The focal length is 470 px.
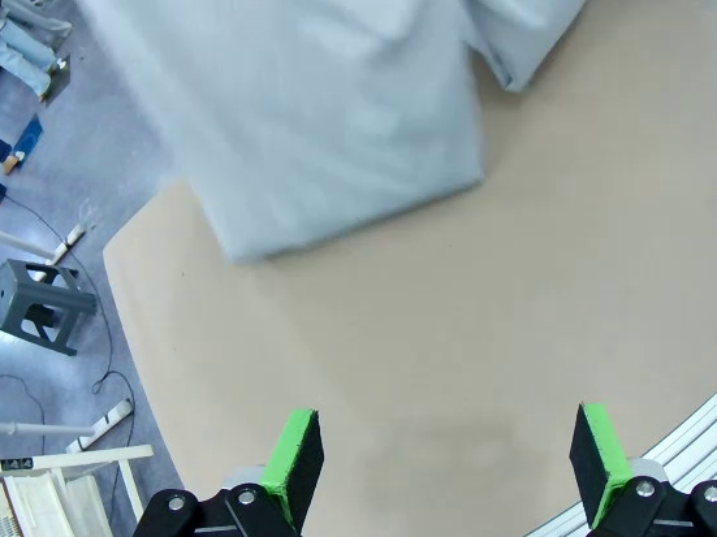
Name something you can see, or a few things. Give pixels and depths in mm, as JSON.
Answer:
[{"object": "pants", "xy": [305, 91], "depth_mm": 374}]

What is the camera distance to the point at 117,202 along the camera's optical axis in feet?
6.519

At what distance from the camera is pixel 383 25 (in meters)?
0.329

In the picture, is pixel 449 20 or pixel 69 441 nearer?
pixel 449 20

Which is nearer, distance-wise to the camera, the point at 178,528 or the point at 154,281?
the point at 178,528

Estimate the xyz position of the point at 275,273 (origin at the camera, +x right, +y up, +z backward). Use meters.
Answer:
(-0.094, -0.006, -0.524)

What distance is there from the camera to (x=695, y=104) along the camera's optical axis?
1.269 ft

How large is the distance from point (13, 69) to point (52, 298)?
1.817 metres

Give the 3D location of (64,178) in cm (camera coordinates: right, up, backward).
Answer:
(-164.3, 49.6, -224.1)

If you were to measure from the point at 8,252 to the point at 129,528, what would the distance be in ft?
6.196

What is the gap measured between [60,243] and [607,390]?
250.3 cm

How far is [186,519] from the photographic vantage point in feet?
0.277

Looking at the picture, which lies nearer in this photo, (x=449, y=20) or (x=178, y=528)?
(x=178, y=528)

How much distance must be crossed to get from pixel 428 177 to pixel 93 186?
2204 millimetres

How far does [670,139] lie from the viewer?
392 millimetres

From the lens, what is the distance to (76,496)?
1.434m

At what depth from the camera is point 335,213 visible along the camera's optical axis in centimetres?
47.2

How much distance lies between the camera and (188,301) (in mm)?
563
